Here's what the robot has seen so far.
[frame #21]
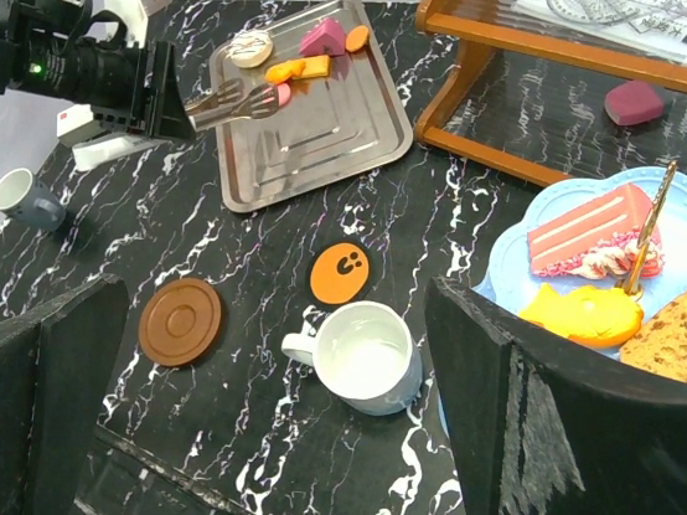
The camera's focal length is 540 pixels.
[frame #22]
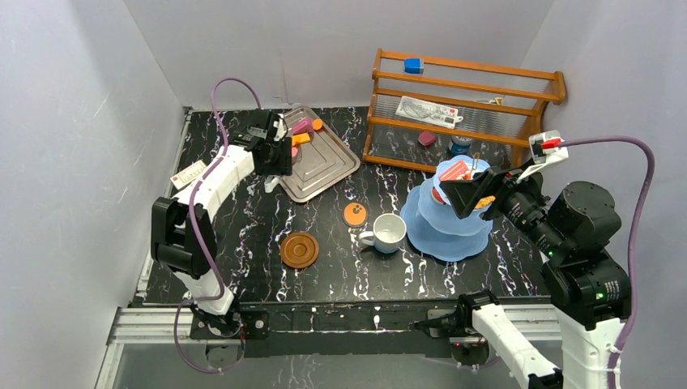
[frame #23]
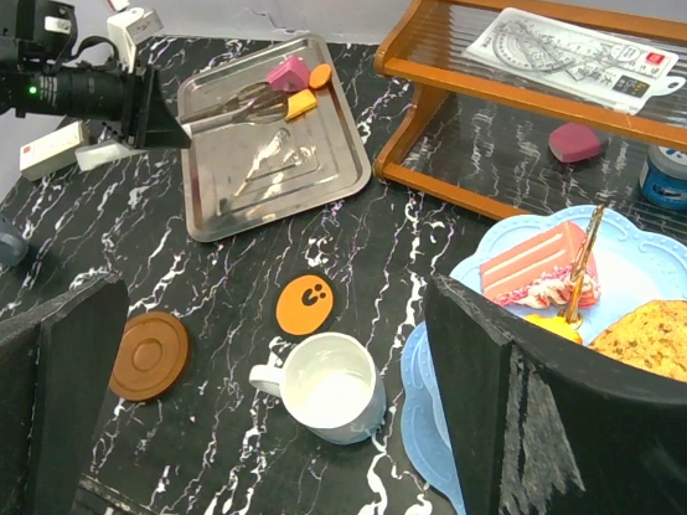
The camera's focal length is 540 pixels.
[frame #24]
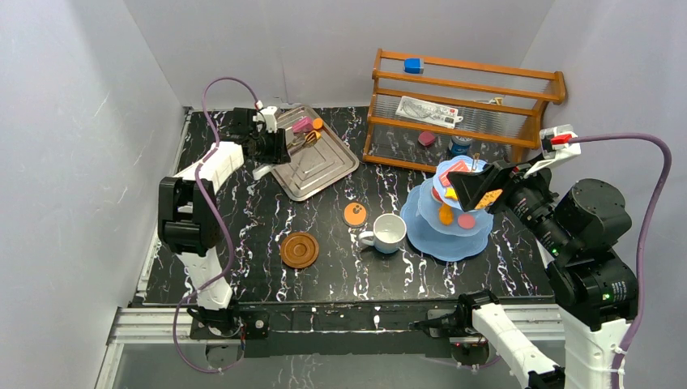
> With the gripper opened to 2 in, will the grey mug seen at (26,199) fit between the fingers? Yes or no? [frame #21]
No.
